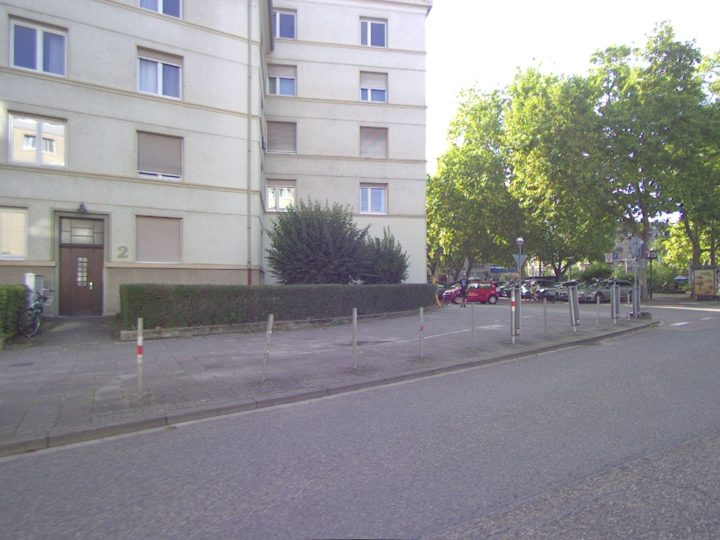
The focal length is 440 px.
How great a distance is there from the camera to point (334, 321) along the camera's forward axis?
42.8 ft

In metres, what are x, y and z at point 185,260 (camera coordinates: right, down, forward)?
(-6.66, -0.34, 16.92)

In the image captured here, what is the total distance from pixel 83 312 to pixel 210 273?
4452 millimetres

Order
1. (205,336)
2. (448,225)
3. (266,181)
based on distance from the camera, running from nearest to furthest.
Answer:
(205,336), (266,181), (448,225)

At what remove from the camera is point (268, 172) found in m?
23.7

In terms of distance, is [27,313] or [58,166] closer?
[27,313]

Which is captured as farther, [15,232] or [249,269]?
[249,269]

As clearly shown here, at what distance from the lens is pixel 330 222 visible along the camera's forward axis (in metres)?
16.2

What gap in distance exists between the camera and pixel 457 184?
46.1 m

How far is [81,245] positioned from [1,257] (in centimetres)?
225

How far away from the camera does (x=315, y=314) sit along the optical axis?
1282 cm

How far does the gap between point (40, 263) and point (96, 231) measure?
2.03 meters

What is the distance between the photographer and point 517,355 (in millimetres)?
8309

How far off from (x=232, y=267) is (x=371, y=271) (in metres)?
5.72

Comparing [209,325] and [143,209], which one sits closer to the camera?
[209,325]

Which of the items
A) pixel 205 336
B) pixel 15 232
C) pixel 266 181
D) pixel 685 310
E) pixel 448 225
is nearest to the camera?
pixel 205 336

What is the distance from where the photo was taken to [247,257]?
18.1 metres

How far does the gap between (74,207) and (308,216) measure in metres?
8.06

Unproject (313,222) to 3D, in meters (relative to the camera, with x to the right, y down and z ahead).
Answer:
(-1.55, -1.54, 14.85)

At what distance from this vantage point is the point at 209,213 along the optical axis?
17.5 metres

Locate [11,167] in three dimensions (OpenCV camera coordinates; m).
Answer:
(-11.25, -3.18, 14.34)

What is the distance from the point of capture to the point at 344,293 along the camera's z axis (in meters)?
13.8

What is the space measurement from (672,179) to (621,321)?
19.6 m
